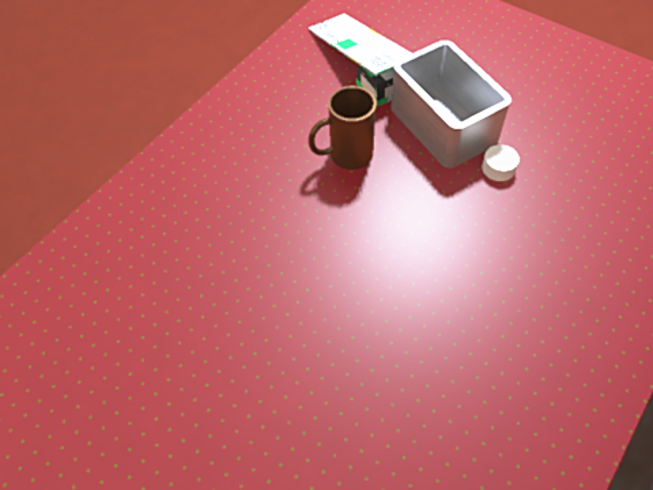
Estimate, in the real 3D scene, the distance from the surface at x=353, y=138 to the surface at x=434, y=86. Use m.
0.225 m
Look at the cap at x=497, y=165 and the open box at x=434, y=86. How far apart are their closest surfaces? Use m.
0.013 m
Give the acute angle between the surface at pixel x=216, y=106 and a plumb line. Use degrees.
90°
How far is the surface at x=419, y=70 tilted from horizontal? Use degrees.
90°
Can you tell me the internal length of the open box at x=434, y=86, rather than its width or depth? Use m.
0.145 m
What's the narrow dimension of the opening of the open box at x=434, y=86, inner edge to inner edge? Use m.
0.091 m
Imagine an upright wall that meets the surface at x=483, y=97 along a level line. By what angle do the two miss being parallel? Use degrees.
0°
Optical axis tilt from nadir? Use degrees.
32°
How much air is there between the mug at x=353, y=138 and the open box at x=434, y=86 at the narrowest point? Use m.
0.069 m
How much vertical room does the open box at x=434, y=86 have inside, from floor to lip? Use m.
0.080 m
